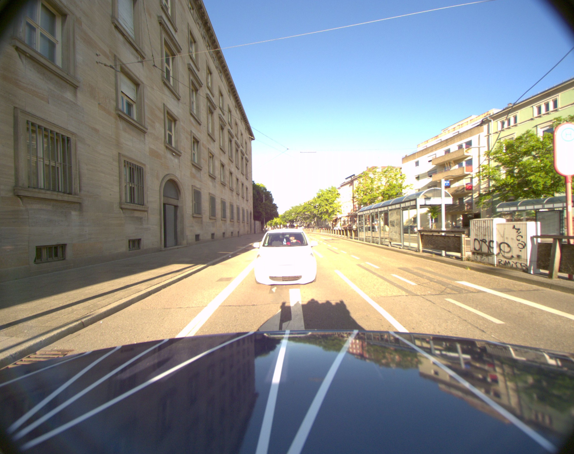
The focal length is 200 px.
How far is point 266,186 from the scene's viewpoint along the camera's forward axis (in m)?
61.3

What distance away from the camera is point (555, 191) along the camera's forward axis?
1941cm

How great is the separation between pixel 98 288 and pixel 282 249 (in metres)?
5.05

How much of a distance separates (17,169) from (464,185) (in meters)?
41.9

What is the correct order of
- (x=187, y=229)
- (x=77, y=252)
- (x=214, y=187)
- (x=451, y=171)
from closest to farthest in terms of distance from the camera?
(x=77, y=252) → (x=187, y=229) → (x=214, y=187) → (x=451, y=171)

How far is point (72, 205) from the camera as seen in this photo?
6854 mm

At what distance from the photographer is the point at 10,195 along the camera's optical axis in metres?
5.39

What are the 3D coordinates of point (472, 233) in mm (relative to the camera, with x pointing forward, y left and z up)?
(6707, -6147, -150)

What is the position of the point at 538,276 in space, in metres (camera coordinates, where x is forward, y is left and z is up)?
(5.18, -6.44, -1.22)

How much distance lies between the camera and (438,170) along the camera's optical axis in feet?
116

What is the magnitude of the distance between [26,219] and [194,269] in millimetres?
4728

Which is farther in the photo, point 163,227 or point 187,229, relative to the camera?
point 187,229

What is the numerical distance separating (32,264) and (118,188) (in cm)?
409

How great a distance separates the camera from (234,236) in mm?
27205

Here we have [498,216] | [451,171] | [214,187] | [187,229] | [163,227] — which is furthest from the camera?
[451,171]

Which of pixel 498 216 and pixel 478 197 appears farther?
pixel 478 197

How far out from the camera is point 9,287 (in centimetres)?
527

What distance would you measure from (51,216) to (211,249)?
28.4 feet

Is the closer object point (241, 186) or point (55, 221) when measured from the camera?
point (55, 221)

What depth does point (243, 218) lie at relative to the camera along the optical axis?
1274 inches

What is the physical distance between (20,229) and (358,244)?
17.0 m

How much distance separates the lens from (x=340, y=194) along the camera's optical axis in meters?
67.1

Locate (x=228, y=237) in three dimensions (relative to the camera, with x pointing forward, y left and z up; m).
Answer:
(24.31, 7.23, -0.97)
